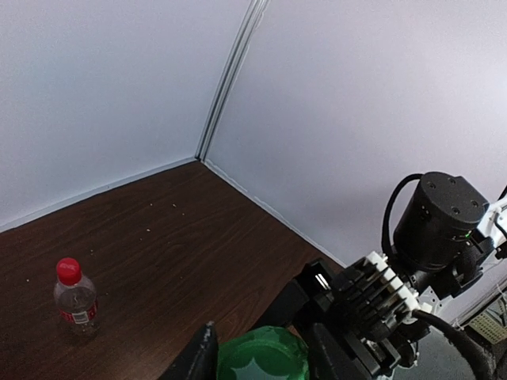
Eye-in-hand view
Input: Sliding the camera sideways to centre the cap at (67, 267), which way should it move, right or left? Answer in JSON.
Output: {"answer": "left"}
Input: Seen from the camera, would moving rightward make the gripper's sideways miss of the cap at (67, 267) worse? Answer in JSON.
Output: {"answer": "yes"}
